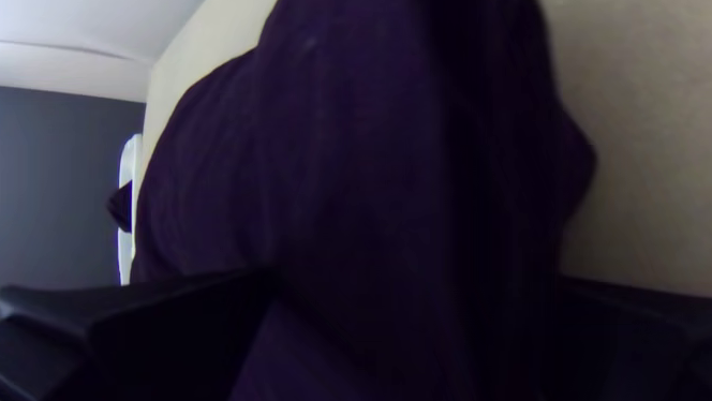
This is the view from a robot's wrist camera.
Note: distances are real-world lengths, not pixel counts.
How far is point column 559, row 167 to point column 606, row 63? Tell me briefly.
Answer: About 3.1 cm, straight-line.
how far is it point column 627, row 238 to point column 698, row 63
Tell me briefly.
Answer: Somewhere around 4.8 cm.
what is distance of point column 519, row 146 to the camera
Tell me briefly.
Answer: That's 8.2 cm.
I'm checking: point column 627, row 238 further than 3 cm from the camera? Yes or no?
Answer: yes
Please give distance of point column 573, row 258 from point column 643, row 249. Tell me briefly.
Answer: About 1.9 cm apart.
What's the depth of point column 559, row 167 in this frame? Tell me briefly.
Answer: I'd say 8.0 cm.
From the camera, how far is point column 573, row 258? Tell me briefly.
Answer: 8.1 cm or so.
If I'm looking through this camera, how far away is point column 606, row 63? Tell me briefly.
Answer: The camera is 7.3 cm from point column 606, row 63.
